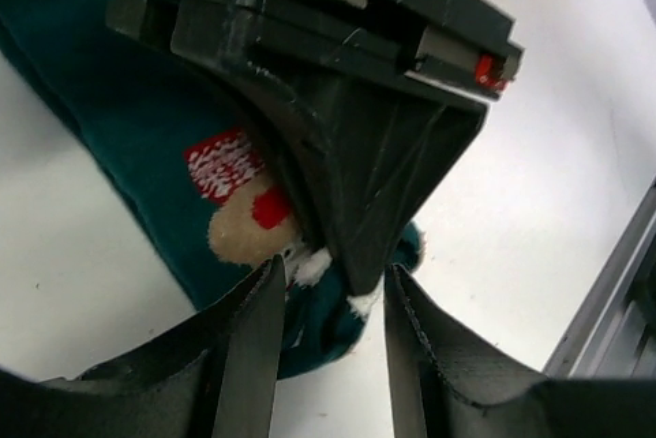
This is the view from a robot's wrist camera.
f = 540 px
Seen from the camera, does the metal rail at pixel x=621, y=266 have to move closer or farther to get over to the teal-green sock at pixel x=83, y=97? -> closer
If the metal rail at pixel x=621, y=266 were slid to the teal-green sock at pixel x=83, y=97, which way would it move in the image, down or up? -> up
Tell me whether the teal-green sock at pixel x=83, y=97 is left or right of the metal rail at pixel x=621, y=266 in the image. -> left
